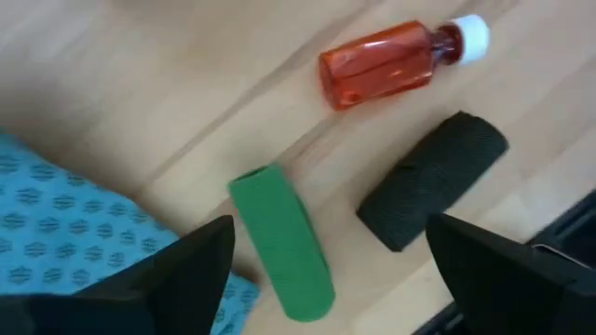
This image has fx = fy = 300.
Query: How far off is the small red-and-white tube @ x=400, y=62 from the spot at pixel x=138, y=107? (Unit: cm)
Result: Around 16.6 centimetres, point to point.
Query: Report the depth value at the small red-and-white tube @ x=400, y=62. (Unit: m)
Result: Its depth is about 0.180 metres.
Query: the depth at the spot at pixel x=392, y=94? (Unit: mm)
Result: The camera is 191 millimetres from the spot at pixel x=392, y=94.
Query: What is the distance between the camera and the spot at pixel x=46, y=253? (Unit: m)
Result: 0.159 metres from the camera.
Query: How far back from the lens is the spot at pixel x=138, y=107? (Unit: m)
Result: That's 0.191 metres.
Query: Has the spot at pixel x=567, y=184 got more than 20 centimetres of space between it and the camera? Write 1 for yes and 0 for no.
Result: 1
